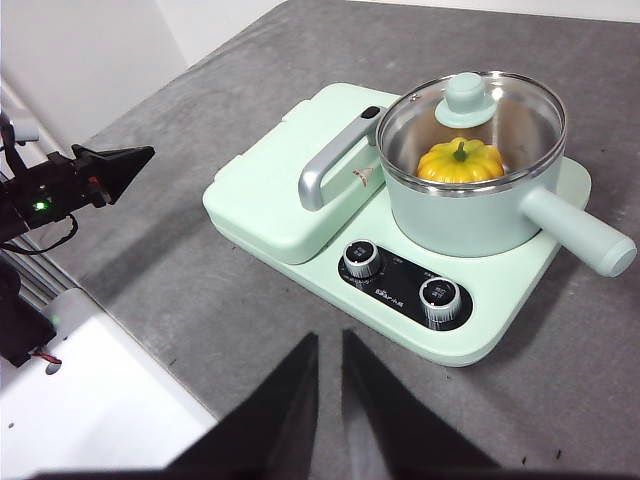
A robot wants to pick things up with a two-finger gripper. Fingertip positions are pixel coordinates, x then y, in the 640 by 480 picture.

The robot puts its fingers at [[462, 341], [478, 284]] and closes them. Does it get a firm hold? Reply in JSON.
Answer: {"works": false, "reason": "slips"}

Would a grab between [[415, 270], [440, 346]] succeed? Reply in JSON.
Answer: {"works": false, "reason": "blocked"}

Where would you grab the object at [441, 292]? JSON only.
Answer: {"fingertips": [[408, 305], [475, 300]]}

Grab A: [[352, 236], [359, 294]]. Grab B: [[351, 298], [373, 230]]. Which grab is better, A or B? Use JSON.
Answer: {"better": "A", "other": "blocked"}

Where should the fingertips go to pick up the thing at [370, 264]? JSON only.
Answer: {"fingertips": [[335, 242], [396, 283]]}

